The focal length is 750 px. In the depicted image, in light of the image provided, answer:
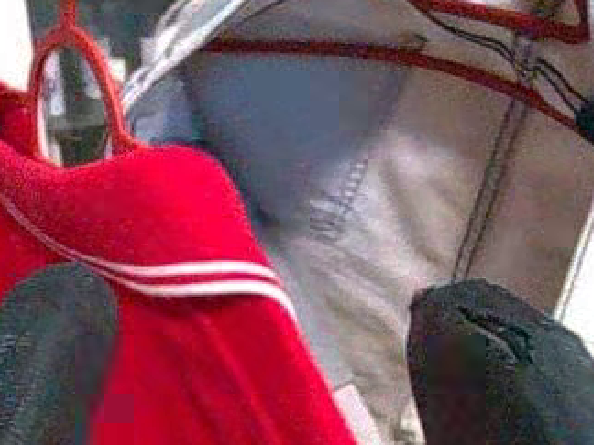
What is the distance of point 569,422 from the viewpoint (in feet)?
0.23

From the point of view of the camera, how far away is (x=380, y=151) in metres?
0.34

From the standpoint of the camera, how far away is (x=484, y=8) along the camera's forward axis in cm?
29.2

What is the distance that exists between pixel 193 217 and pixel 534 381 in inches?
4.44

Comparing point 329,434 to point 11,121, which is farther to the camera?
point 11,121

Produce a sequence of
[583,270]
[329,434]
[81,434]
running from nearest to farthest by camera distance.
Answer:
1. [81,434]
2. [329,434]
3. [583,270]

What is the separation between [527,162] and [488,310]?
9.41 inches

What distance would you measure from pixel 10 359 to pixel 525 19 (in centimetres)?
25.8

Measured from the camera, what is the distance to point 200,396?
0.17 m

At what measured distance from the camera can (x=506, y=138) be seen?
318mm

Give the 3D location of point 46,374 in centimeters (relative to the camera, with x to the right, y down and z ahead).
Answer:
(-2.4, 1.5, 7.0)

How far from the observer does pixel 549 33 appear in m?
0.28

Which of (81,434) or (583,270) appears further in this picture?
(583,270)

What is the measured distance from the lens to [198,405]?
175 mm

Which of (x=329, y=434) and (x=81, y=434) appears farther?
(x=329, y=434)

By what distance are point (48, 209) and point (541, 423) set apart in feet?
0.49

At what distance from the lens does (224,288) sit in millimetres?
169

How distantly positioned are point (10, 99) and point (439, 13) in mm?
178

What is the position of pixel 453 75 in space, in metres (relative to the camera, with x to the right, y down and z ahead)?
(0.065, -0.061, 0.322)

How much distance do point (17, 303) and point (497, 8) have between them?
254 millimetres

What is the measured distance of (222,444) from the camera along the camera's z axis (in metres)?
0.17

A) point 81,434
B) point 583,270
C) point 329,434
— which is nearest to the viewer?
point 81,434

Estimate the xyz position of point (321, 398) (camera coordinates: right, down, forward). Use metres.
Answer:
(0.005, 0.039, 0.162)
